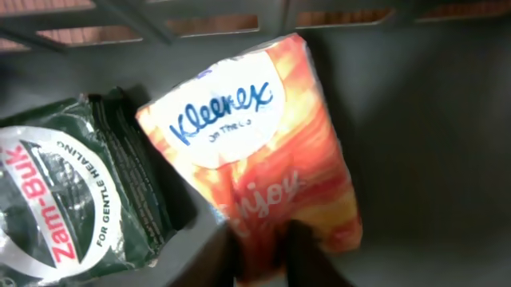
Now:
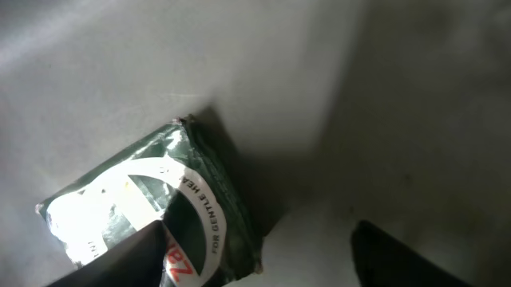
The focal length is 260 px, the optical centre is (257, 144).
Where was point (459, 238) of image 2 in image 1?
out of view
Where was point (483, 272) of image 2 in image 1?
out of view
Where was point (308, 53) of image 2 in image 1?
out of view
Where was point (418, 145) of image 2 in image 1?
out of view
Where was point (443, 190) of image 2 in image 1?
out of view
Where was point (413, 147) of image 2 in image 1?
out of view
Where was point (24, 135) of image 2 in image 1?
hidden
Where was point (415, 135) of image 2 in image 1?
out of view
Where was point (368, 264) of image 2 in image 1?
on the gripper
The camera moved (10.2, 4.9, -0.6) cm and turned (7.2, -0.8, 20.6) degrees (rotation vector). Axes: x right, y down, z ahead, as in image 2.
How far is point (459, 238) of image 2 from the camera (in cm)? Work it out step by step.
Same point in image 1: out of view, so can't triangulate
Depth by eye ≈ 11.5 cm
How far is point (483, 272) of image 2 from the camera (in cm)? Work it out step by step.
Same point in image 1: out of view, so can't triangulate
Depth by eye ≈ 11.6 cm
